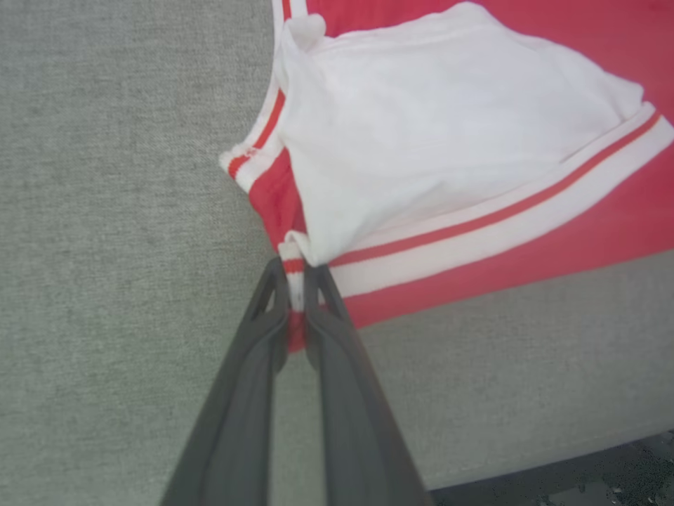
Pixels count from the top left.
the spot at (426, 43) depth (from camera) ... 14 cm
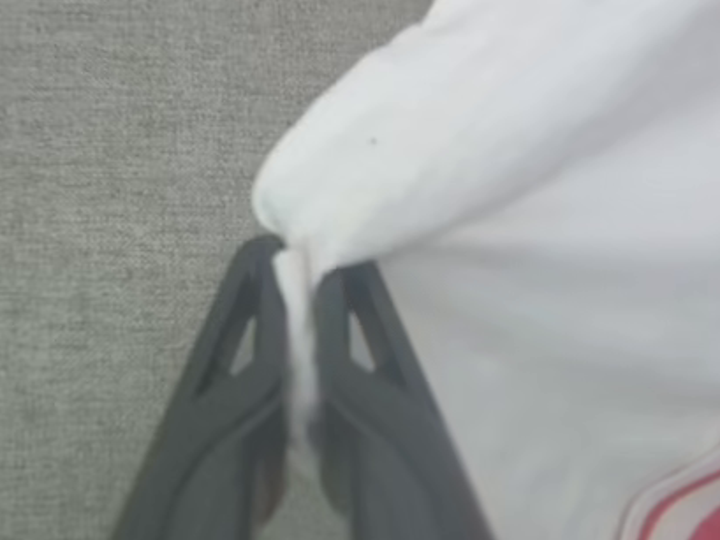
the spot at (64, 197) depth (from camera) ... 18 cm
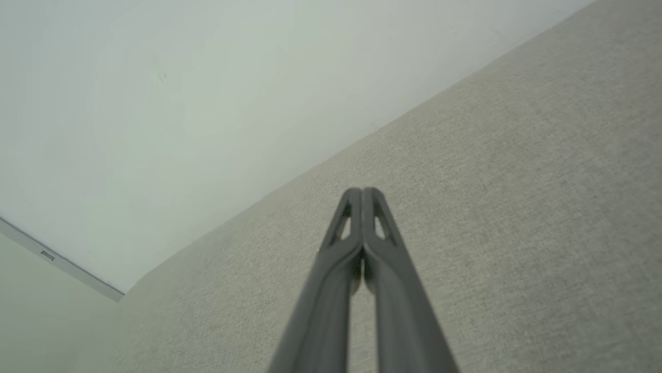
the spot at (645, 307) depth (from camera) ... 13 cm
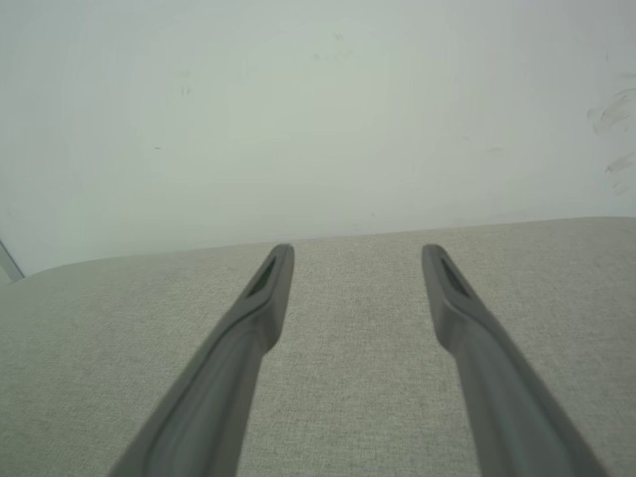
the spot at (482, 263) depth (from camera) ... 34 cm
